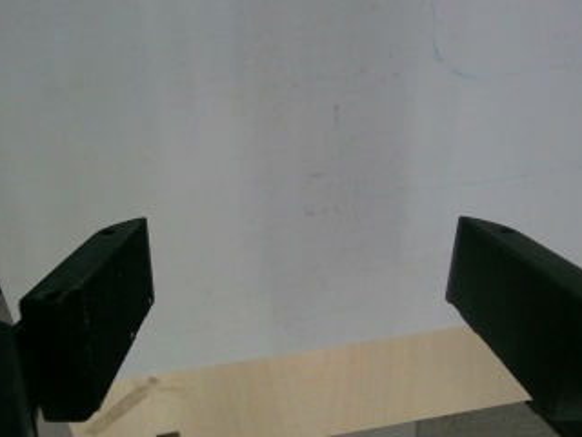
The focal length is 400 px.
The white sheet at [290, 137] appears at a camera distance of 26 cm.
The nearer to the camera, of the point at [6, 37] and the point at [168, 252], is the point at [6, 37].
Looking through the camera, the point at [295, 237] is about 28 cm away.
The depth of the point at [179, 126] is 24 cm.
The picture puts the point at [533, 172] at a depth of 30 cm.
The camera is separated from the point at [242, 126] by 25 cm.
In this image, the depth of the point at [477, 73] is roughly 26 cm.
